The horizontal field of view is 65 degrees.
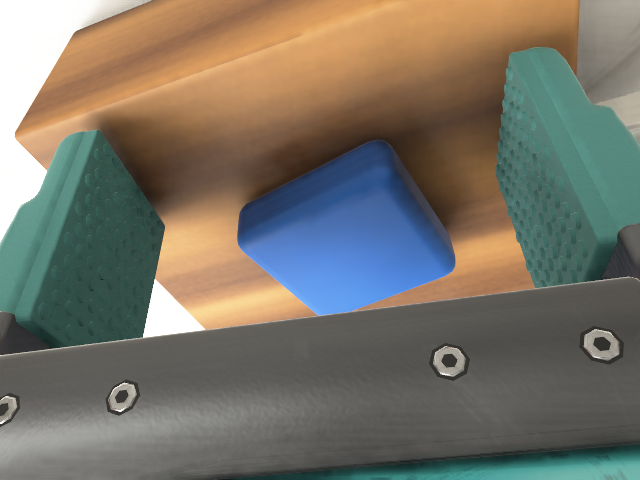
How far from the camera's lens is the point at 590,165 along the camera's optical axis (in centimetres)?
8.4

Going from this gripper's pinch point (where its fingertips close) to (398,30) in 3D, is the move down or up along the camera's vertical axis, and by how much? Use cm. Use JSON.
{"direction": "up", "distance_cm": 2.4}

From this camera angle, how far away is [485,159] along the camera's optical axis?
0.465 feet

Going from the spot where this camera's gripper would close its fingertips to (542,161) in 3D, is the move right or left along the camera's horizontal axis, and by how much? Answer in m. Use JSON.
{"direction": "right", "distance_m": 0.045}

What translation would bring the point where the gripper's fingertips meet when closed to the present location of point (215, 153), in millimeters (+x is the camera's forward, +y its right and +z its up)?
(7, -26, 1)

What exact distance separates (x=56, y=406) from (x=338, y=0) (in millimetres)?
99

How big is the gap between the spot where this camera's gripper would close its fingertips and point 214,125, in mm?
25

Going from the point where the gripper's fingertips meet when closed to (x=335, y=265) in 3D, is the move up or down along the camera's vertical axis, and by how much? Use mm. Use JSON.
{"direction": "down", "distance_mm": 30}

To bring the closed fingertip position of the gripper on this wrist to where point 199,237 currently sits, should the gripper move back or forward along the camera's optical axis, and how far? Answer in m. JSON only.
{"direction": "forward", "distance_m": 0.032}

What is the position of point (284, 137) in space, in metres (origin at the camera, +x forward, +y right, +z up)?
(0.133, -0.009, 0.027)

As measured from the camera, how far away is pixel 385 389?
0.202ft

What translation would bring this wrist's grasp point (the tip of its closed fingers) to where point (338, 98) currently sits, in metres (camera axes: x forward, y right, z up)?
(-0.004, 0.007, 0.013)

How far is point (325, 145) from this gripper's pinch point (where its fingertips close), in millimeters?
8

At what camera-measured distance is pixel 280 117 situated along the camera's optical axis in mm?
128

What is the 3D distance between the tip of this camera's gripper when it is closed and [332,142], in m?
0.009

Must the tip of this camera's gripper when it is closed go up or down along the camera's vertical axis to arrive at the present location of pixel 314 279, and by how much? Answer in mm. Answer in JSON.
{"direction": "down", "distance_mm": 34}

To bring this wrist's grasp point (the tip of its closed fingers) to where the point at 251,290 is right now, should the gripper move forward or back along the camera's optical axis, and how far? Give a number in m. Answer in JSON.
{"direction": "forward", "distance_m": 0.054}

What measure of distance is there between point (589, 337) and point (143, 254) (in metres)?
0.108

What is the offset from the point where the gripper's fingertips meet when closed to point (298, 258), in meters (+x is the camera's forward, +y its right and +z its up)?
(0.013, -0.003, -0.028)

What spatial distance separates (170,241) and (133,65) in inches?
2.17
